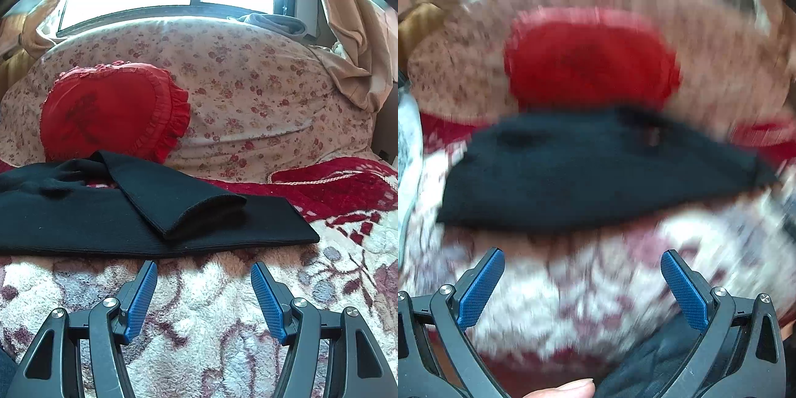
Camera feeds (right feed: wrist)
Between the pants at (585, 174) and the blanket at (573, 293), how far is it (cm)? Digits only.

12.0

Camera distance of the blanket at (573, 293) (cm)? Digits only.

14.5

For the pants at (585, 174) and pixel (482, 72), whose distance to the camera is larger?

pixel (482, 72)

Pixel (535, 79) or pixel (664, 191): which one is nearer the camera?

pixel (664, 191)

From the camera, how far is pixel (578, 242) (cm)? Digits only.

16.7

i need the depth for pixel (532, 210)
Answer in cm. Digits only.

16.4

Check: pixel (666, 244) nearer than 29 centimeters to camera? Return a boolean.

true

